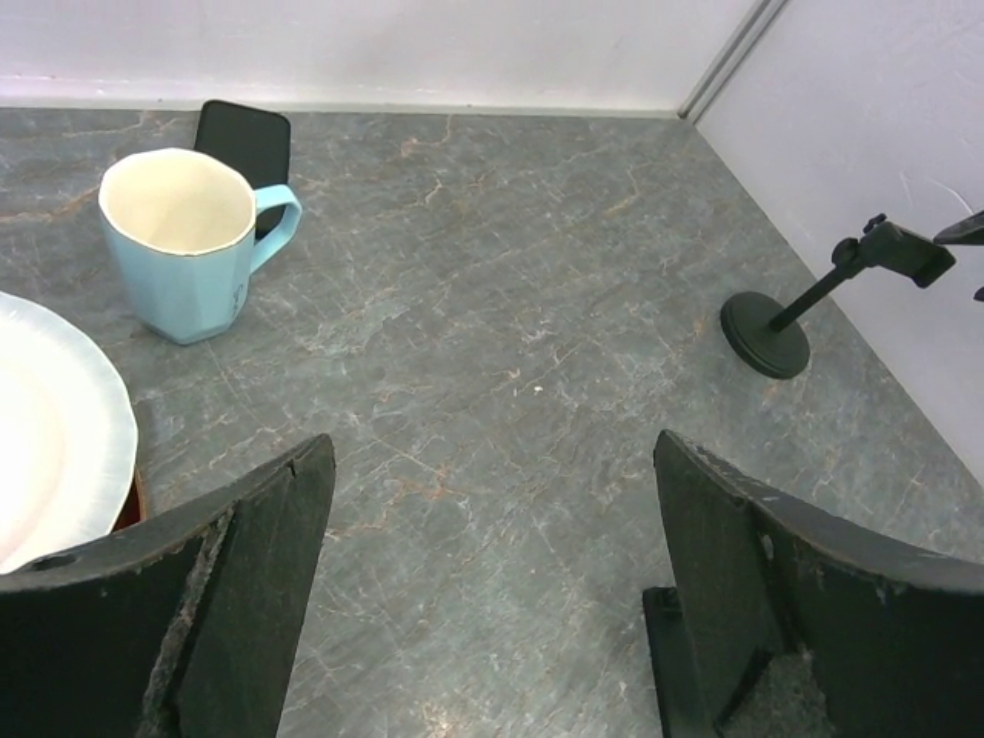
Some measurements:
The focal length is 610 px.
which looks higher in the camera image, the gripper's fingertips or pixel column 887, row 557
In the camera image, the gripper's fingertips appear higher than pixel column 887, row 557.
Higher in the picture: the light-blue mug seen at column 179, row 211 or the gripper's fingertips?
In the picture, the light-blue mug seen at column 179, row 211 appears higher than the gripper's fingertips.
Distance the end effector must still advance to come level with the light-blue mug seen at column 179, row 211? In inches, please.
It's 9.6 inches.
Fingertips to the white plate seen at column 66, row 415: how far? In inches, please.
11.2 inches.
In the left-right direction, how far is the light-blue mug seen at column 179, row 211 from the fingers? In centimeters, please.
Just about 20.5 centimeters left.
